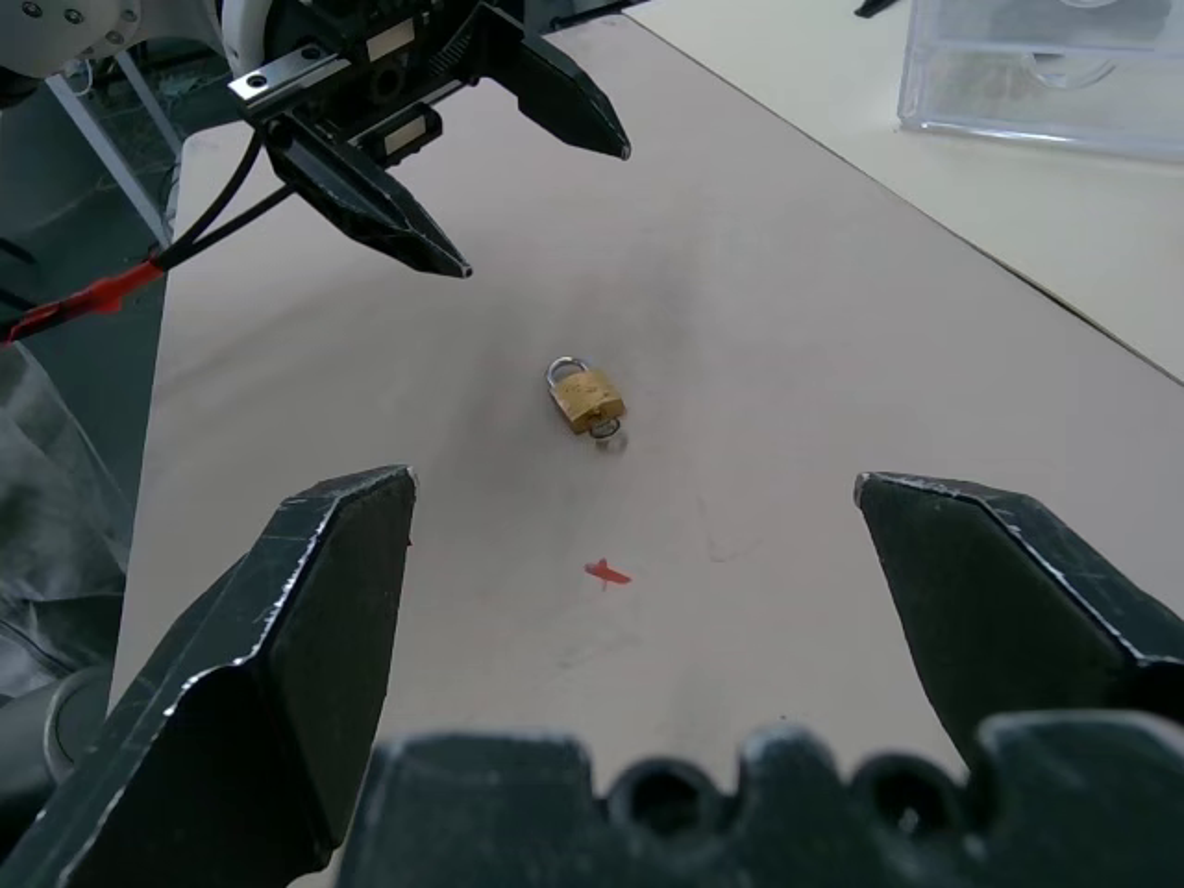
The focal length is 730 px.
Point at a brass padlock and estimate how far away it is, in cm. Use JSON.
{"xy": [589, 402], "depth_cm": 27.9}
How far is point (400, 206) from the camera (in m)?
0.195
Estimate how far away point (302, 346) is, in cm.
35.1
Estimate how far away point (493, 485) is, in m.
0.270
